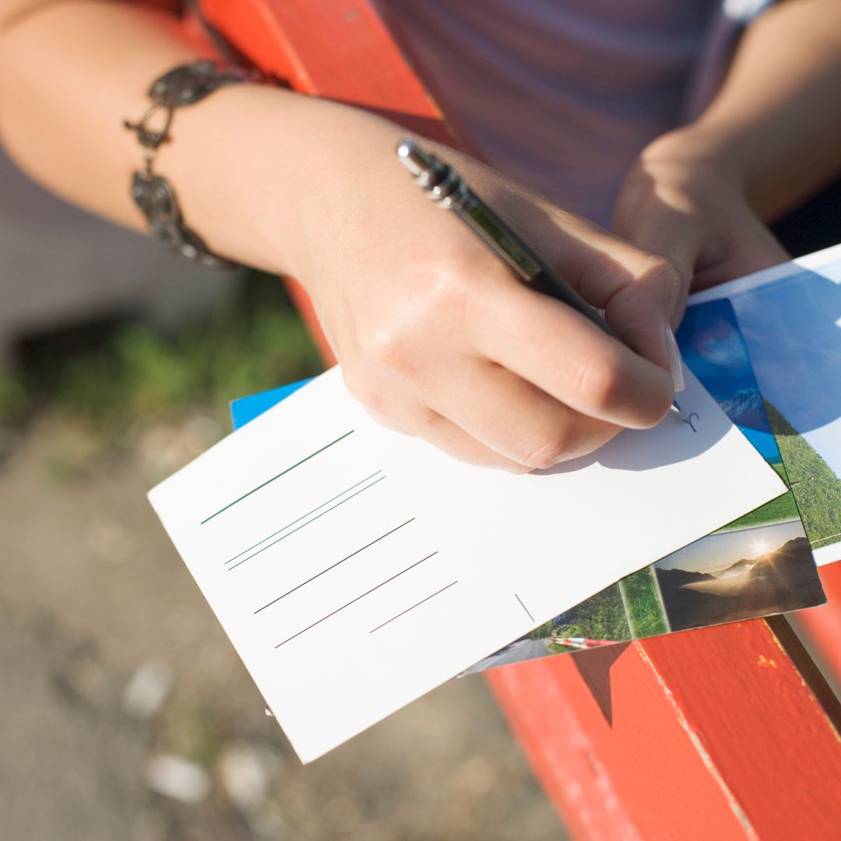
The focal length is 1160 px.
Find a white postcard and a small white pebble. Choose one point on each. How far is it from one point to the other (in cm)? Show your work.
White postcard: at (422, 545), depth ~ 27.9 cm
Small white pebble: at (177, 779), depth ~ 48.0 cm
Offset in the image plane ~ 15.5 cm
Depth offset = 48.0 - 27.9 = 20.1 cm
Distance = sqrt(offset in the image plane**2 + depth offset**2) = sqrt(15.5**2 + 20.1**2) = 25.4 cm
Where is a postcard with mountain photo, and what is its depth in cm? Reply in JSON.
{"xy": [715, 559], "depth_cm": 26.6}
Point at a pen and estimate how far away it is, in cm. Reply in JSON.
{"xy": [495, 231], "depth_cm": 24.1}
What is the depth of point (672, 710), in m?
0.263
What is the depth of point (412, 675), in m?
0.271
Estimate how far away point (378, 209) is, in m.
0.264
